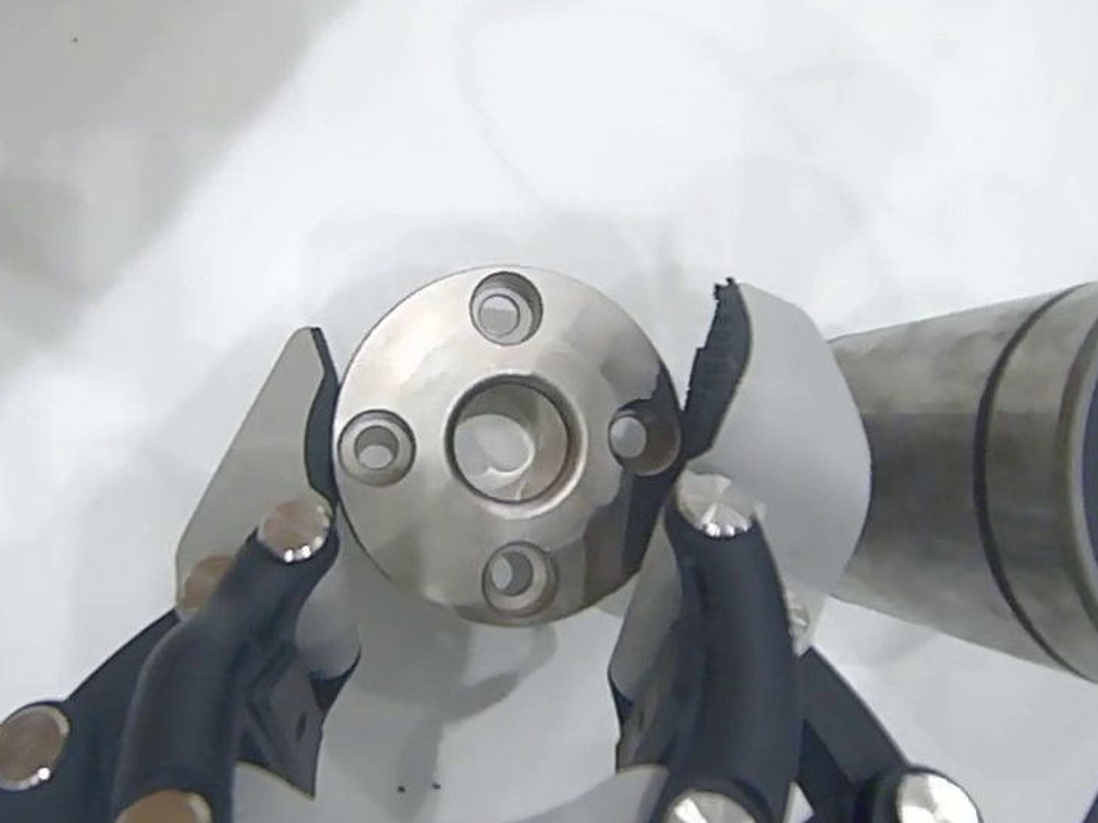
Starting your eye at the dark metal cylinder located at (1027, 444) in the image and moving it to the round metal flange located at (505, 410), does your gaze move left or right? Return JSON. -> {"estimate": "left"}
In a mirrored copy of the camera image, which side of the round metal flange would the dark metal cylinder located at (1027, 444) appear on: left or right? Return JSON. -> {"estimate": "left"}
